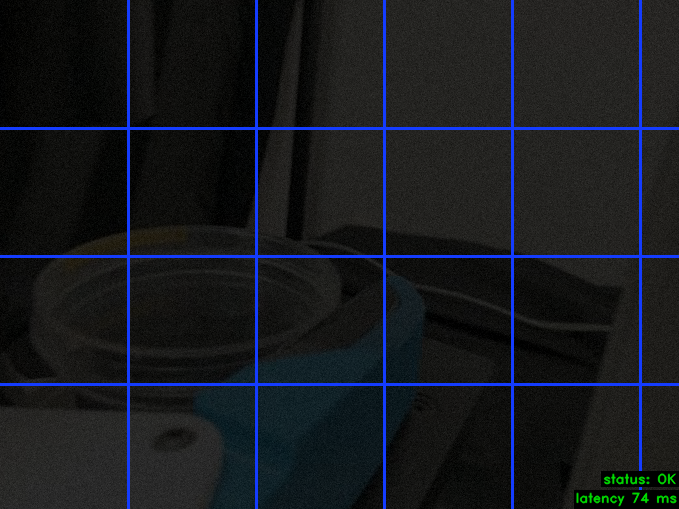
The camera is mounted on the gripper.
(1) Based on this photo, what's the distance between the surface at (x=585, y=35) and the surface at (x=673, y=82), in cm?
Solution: 12.2
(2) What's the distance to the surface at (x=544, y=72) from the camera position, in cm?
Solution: 77.9
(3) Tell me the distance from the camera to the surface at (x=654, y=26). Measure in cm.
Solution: 70.1
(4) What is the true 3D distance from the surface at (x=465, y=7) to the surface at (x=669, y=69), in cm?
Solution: 27.3
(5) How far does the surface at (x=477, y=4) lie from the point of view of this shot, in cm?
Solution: 78.5
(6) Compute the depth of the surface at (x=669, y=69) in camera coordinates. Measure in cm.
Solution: 71.3
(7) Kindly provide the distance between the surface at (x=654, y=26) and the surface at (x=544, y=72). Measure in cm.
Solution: 13.8
